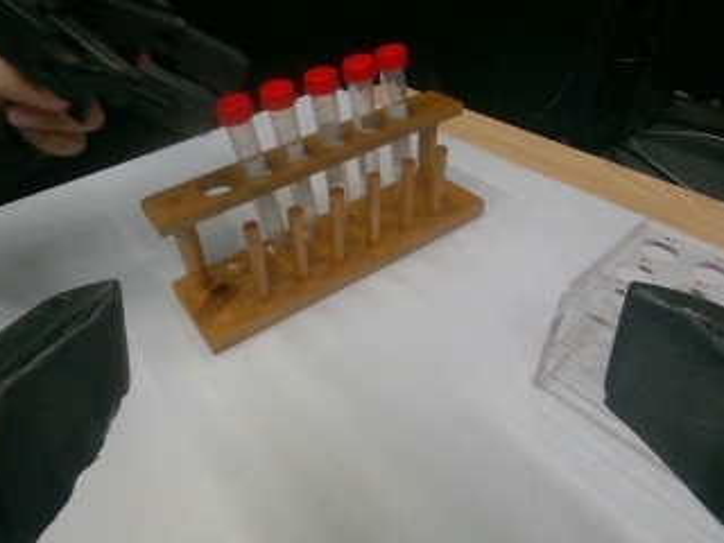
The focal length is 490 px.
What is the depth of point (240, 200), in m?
0.298
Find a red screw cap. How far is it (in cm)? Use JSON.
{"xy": [279, 91], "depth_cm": 28.8}
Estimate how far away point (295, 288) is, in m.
0.331
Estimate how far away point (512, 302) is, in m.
0.326
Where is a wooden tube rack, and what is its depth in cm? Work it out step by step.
Pixel: (240, 292)
Endpoints: (187, 272), (442, 171)
Span in the image = sqrt((442 - 187)^2 + (272 - 171)^2) = 274 px
Actual span: about 19.3 cm
Distance from the camera = focal length * actual span / span in the image = 490 * 19.3 / 274 = 34.5 cm
